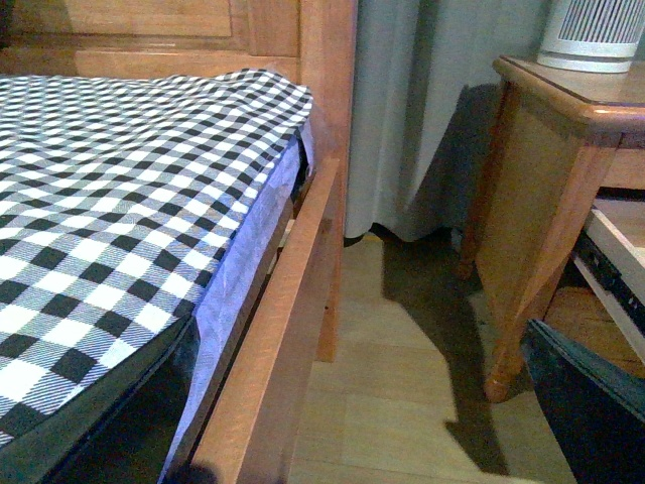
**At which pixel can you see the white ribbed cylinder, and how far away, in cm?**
(595, 34), 54.4 cm

